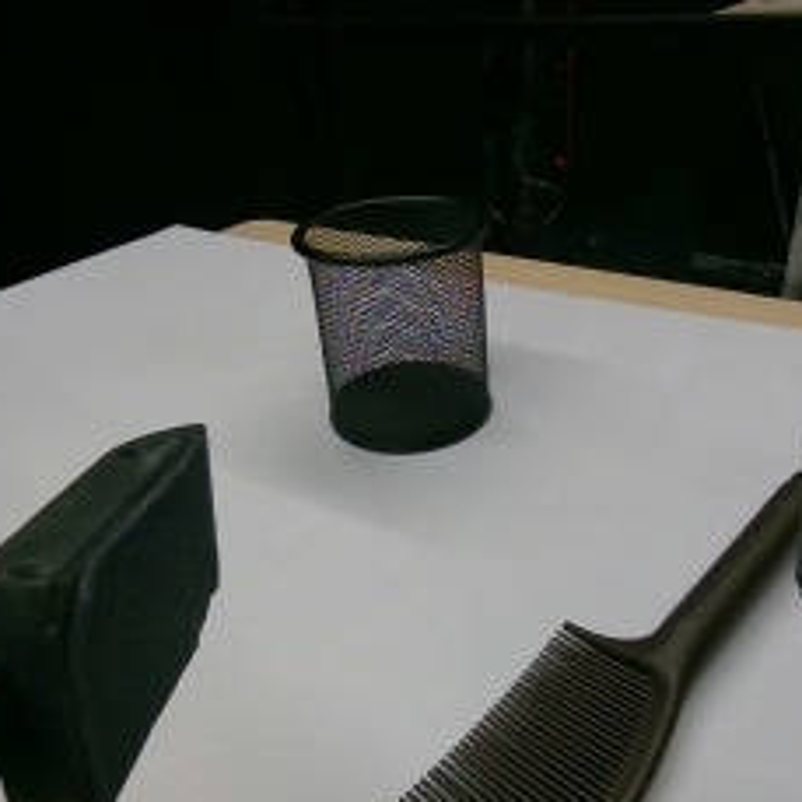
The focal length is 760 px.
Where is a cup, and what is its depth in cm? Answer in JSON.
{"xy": [397, 323], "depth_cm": 32.7}
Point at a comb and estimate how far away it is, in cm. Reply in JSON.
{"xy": [607, 691], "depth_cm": 22.8}
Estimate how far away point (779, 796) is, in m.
0.20
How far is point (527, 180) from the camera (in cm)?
198.8
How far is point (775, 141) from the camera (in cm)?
176.8
